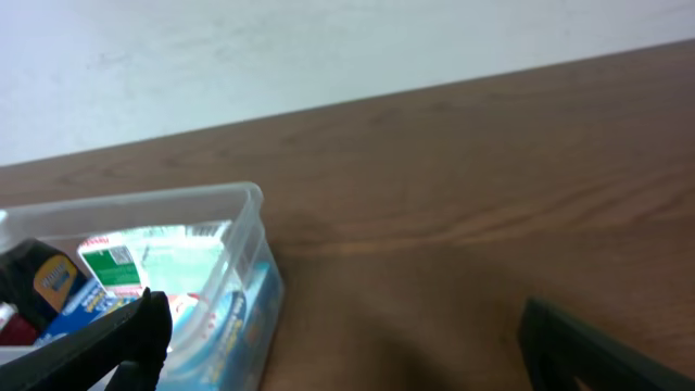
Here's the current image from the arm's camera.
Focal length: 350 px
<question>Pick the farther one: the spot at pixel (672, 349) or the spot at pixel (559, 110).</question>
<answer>The spot at pixel (559, 110).</answer>
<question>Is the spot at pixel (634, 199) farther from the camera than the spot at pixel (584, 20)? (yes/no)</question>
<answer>No.</answer>
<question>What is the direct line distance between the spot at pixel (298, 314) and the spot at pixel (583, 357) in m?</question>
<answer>0.225 m.</answer>
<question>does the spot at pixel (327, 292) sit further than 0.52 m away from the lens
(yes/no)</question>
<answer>No.</answer>
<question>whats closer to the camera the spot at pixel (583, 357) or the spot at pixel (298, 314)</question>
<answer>The spot at pixel (583, 357).</answer>
